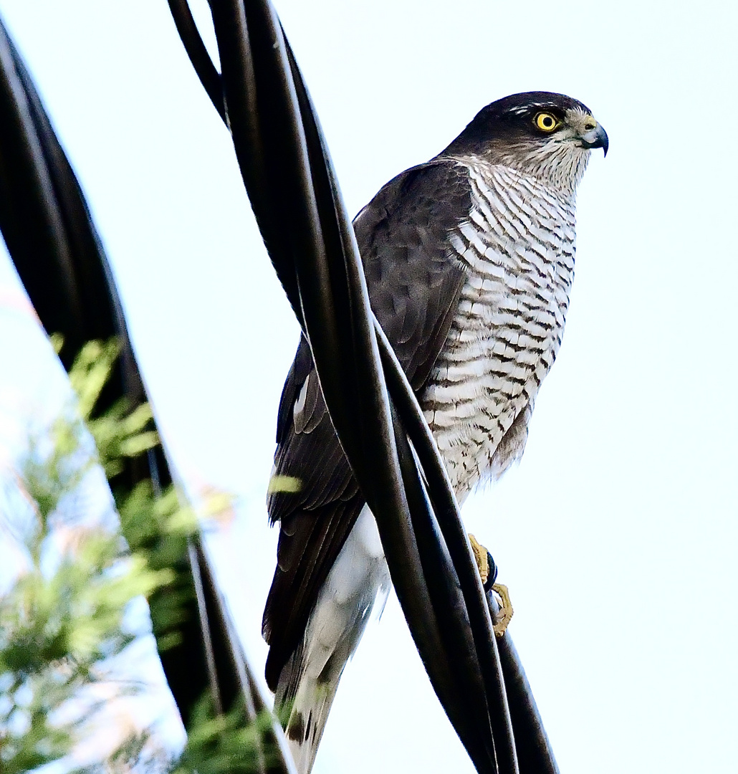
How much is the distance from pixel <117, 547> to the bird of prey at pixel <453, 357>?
The actual distance between pixel <117, 547> and the bird of prey at pixel <453, 357> is close to 35.8 centimeters.
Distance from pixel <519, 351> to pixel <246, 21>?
Pixel <519, 351> lies at a distance from pixel <246, 21> of about 34.7 centimeters.
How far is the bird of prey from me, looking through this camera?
The bird of prey has a depth from the camera of 69.6 centimeters.
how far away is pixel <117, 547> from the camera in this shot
In this image, the depth of pixel <117, 547> is roughly 35.3 centimeters.
